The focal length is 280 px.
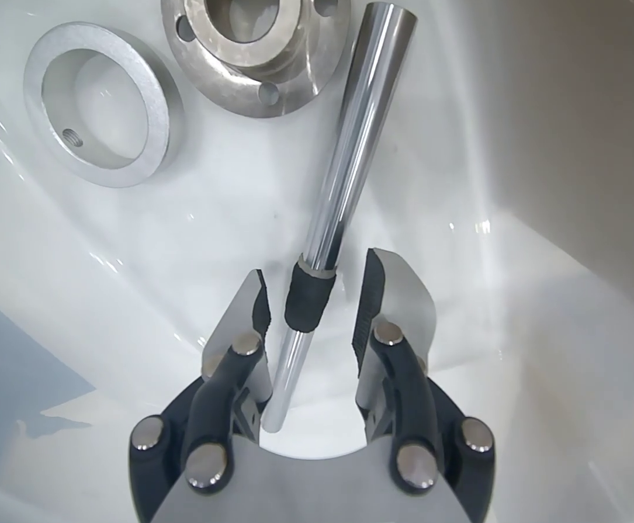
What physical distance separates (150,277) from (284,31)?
0.135 metres

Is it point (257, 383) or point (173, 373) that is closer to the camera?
point (257, 383)

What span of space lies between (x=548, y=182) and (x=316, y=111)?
0.102 m

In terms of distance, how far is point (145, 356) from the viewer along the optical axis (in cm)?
19.0

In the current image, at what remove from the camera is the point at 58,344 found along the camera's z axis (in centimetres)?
18.6

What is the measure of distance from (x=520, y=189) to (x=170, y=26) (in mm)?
145

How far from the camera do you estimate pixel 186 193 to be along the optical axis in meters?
0.127

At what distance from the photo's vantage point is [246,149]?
0.116 metres

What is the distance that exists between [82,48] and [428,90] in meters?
0.124

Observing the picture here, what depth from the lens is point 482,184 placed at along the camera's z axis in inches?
4.57

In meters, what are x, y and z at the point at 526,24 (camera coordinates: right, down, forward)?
(0.072, -0.081, 0.085)

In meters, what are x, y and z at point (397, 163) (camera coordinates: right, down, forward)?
(0.033, -0.040, 0.115)

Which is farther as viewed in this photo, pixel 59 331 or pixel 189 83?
pixel 59 331

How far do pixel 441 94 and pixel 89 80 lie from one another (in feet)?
0.442

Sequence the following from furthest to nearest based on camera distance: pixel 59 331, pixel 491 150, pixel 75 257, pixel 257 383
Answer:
1. pixel 59 331
2. pixel 75 257
3. pixel 491 150
4. pixel 257 383

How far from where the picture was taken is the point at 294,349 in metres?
0.164

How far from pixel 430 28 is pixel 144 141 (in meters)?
0.117

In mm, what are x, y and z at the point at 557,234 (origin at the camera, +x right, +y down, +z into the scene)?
(112, -12, 123)

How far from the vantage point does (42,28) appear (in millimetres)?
93

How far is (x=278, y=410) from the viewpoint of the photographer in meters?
0.200

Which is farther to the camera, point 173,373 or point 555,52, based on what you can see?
point 173,373

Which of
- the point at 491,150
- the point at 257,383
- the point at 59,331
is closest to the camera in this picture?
the point at 257,383

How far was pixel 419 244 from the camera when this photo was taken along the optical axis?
13.6 centimetres
